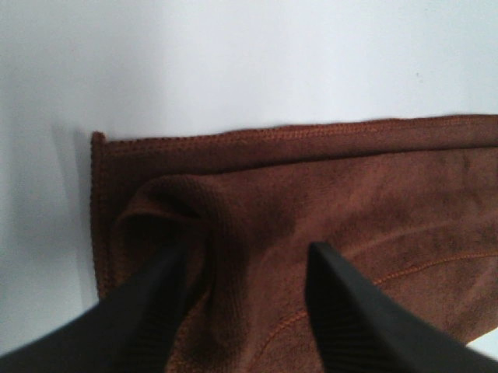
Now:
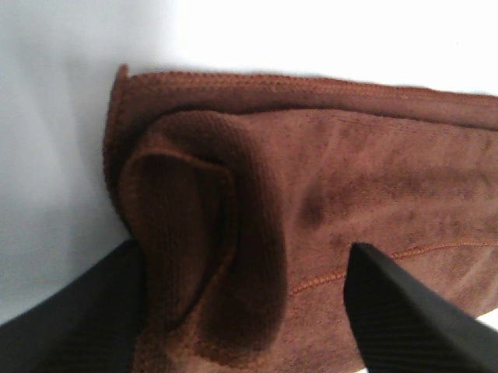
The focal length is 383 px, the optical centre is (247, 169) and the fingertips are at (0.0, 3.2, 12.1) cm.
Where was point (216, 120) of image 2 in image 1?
[191, 184]
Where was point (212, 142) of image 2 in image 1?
[189, 202]
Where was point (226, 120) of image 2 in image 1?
[200, 184]
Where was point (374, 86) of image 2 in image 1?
[340, 125]
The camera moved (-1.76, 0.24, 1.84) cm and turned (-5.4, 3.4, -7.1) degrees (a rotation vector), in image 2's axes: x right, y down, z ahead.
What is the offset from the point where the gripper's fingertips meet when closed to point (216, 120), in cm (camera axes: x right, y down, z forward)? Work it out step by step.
Match in image 1: (191, 184)
Lens distortion: small
Without the rotation = (191, 184) rotated by (5.4, -3.4, 7.1) degrees = (168, 139)
Shift in x = 168 - 216 = -48 px
Pixels from centre = 168 - 247 = -79 px
Depth = (focal length * move right - pixels from centre * move ahead) / shift = (383 * (-1.76) - (-79) * 1.84) / (-48) = (-674.08 - (-145.36)) / (-48) = -528.72 / (-48) = 11.0 cm
Right of the camera = (x - centre x) * depth / focal length = (216 - 247) * 11.0 / 383 = -0.9 cm
Down from the camera = (y - centre y) * depth / focal length = (120 - 169) * 11.0 / 383 = -1.4 cm
Offset = (right, down, depth) - fingertips = (-0.9, -1.4, 11.0) - (0.0, 3.2, 12.1) = (-0.9, -4.6, -1.1) cm
Is that point where the fingertips would close? no
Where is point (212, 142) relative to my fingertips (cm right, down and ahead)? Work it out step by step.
Match in image 1: (189, 202)
Lens distortion: small
Without the rotation = (189, 202) rotated by (5.4, -3.4, 7.1) degrees = (164, 157)
Shift in x = 164 - 212 = -48 px
Pixels from centre = 164 - 247 = -83 px
Depth = (focal length * move right - pixels from centre * move ahead) / shift = (383 * (-1.76) - (-83) * 1.84) / (-48) = (-674.08 - (-152.72)) / (-48) = -521.36 / (-48) = 10.9 cm
Right of the camera = (x - centre x) * depth / focal length = (212 - 247) * 10.9 / 383 = -1.0 cm
Down from the camera = (y - centre y) * depth / focal length = (142 - 169) * 10.9 / 383 = -0.8 cm
Offset = (right, down, depth) - fingertips = (-1.0, -0.8, 10.9) - (0.0, 3.2, 12.1) = (-1.0, -4.0, -1.2) cm
Is that point where the fingertips would close? no
